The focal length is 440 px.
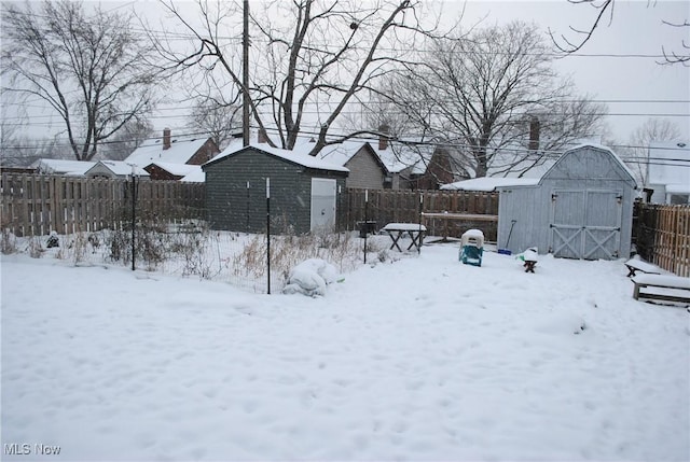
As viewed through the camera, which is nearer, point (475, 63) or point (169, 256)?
point (169, 256)

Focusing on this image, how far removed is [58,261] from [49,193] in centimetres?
560

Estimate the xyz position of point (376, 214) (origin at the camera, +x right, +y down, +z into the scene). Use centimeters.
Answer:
(132, -67, 1817)

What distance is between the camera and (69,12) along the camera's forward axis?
30375mm

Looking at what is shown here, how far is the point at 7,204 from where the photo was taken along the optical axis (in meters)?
11.5

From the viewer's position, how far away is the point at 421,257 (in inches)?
451

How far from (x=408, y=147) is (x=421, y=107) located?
4.80 m

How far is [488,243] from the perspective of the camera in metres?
16.0

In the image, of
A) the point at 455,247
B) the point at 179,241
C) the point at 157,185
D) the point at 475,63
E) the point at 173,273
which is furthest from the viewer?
the point at 475,63

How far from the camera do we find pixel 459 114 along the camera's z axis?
27.7 m

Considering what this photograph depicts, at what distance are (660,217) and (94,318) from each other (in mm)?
12878

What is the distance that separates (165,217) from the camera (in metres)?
14.0

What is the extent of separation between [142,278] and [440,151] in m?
25.8

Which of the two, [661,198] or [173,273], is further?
[661,198]

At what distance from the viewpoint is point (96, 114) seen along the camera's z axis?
3372 centimetres

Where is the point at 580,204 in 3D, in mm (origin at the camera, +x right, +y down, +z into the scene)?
(6684, -765, 12414)

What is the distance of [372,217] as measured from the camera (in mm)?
18312

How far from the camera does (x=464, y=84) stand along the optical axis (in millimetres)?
27000

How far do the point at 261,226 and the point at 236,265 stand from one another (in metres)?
7.59

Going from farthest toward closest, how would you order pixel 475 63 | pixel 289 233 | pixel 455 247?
pixel 475 63
pixel 455 247
pixel 289 233

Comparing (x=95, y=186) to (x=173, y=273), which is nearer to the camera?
(x=173, y=273)

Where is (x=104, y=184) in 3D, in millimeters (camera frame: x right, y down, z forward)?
(-7879, -1516, 14305)

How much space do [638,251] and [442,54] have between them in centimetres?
1859
